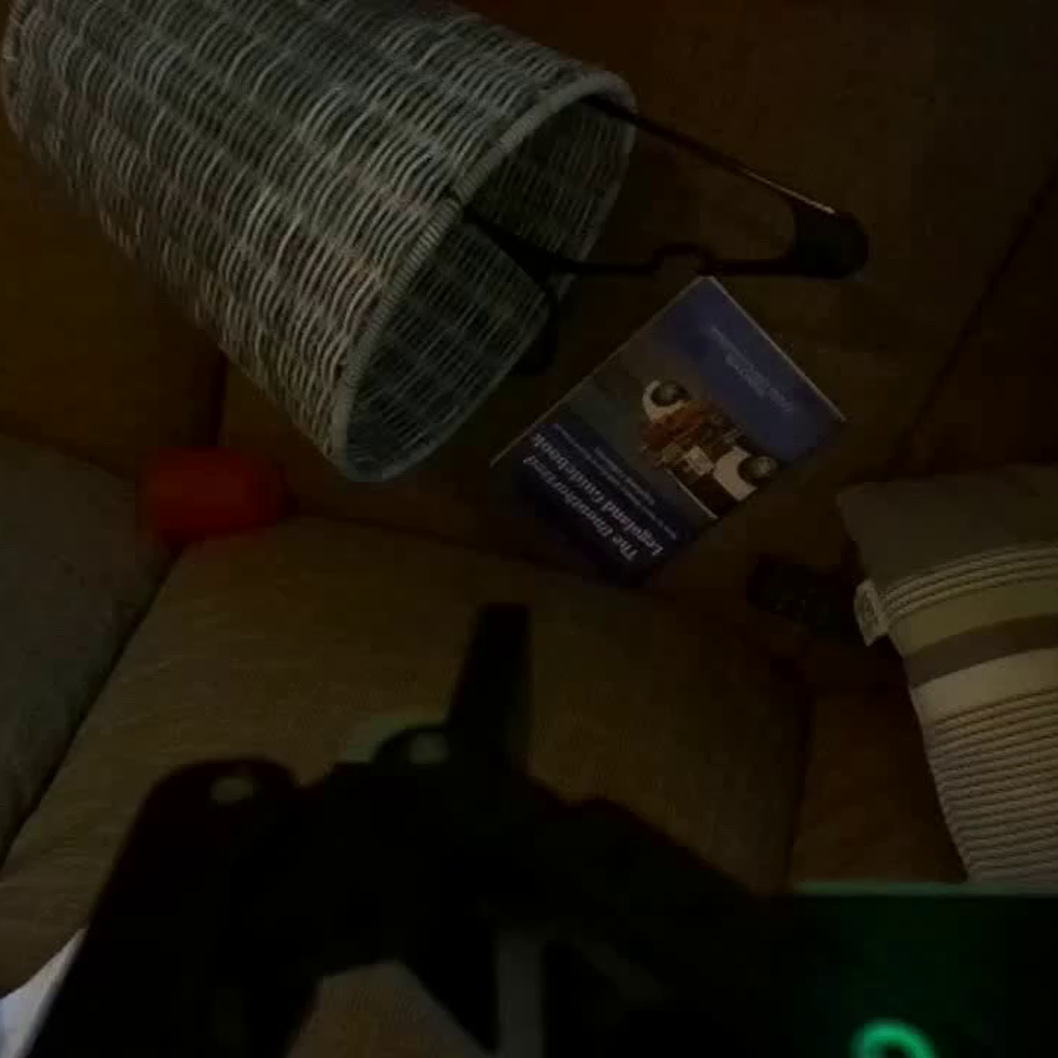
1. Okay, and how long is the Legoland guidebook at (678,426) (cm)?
About 23.0 centimeters.
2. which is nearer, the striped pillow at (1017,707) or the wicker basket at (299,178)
The wicker basket is in front.
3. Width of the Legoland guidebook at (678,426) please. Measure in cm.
I'd put it at 15.6 centimeters.
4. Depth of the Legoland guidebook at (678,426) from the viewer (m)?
0.826 meters.
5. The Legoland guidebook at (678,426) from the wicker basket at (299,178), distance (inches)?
They're about 14.2 inches apart.
